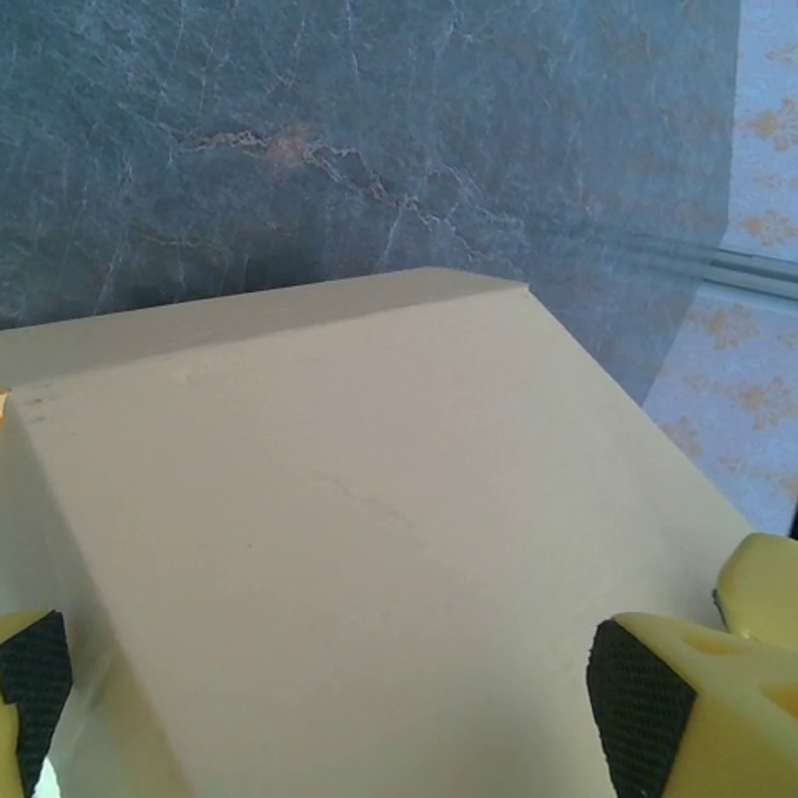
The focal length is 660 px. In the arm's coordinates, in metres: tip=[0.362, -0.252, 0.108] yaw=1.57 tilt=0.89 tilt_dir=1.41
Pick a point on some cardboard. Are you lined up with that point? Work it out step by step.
Cardboard: at (333, 522)
Where the gripper would land, going straight down: (234, 575)
Error right in the image ≈ 0.023 m
Error up in the image ≈ -0.005 m (measured in the arm's xy plane; from this camera angle, the point appears above the landing spot)
Image right, in the arm's axes = (cos(yaw), sin(yaw)) = (cos(1.57), sin(1.57)) = (0.001, 1.000)
Image up, in the arm's axes = (-sin(yaw), cos(yaw)) = (-1.000, 0.001)
Move = error right * image right + error up * image up = 0.023 * (0.001, 1.000) + (-0.005) * (-1.000, 0.001) = (0.005, 0.023) m
Target = tip + move = (0.362, -0.252) + (0.005, 0.023) = (0.367, -0.229) m
Length of the move = sqrt(0.005^2 + 0.023^2) = 0.024 m
Lined up (within 0.02 m)? 0.024 >= 0.02, so no
